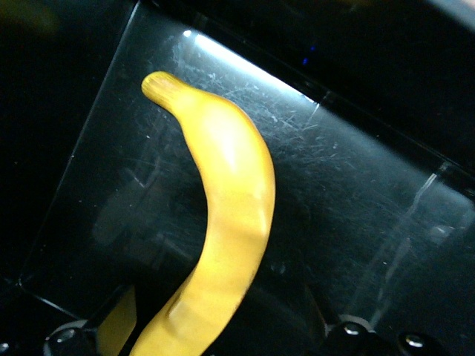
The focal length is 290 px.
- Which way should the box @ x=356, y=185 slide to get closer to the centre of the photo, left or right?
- left
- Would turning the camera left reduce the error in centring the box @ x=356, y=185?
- no
